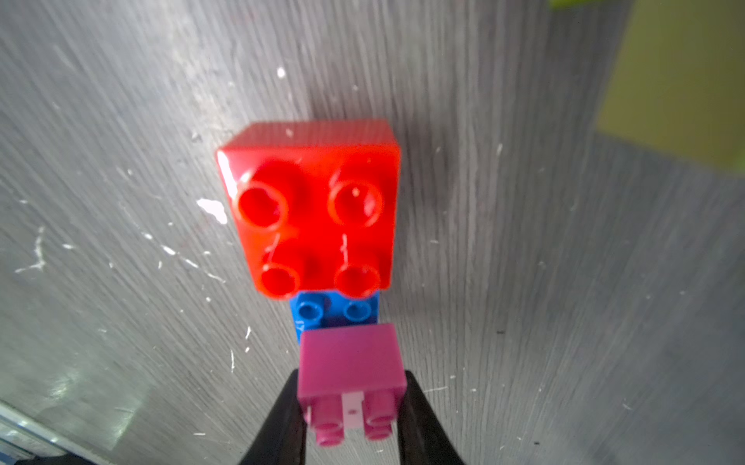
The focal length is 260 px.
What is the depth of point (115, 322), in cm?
12.4
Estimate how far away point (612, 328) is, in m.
0.127
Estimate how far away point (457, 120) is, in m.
0.078
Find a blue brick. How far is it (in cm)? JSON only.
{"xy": [319, 309], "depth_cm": 8.3}
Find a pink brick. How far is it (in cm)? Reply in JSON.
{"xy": [350, 357], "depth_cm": 8.1}
